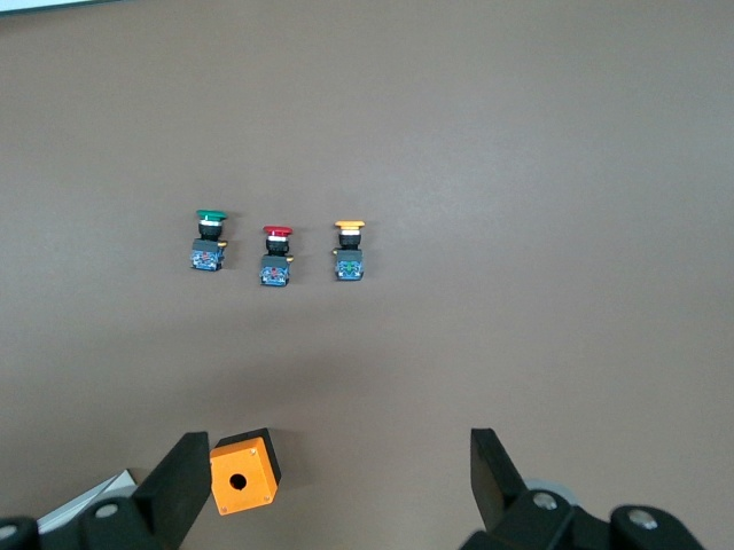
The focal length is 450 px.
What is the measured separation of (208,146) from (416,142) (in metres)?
0.28

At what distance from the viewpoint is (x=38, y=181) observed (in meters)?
0.59

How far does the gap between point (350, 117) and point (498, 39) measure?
21.9 centimetres

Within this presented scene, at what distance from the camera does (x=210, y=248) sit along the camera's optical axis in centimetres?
57.5

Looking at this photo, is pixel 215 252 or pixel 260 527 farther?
pixel 260 527

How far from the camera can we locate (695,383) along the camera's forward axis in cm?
61.8

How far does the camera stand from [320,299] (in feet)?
2.00

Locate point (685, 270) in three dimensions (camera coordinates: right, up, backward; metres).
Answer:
(0.434, 0.008, -0.604)

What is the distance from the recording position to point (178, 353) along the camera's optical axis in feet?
2.02

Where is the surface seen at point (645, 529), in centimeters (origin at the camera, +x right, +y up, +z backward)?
(5.7, -5.3, -9.1)

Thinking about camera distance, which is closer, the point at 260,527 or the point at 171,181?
the point at 171,181

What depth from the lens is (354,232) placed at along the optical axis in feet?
1.89

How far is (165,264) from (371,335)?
297mm

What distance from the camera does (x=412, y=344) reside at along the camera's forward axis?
615mm

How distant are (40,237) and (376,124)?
48.2cm

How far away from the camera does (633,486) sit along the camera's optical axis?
0.63 meters

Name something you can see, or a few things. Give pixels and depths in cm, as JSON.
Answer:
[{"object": "yellow button", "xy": [348, 253], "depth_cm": 57.6}]
